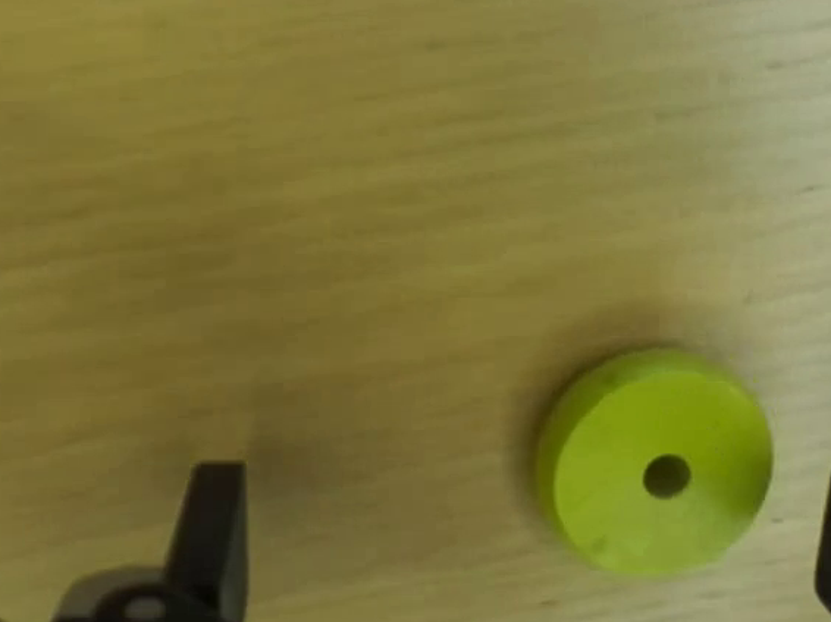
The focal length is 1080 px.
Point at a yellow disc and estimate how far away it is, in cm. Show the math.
Position in the image: (654, 437)
Endpoints: (538, 462), (771, 462)
Span in the image = 771 - 538 = 233 px
Physical span: about 3.7 cm
Distance from the camera = focal length * physical span / span in the image = 1080 * 3.7 / 233 = 17.2 cm
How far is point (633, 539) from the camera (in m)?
0.171
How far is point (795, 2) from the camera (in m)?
0.158
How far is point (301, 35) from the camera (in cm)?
15.1
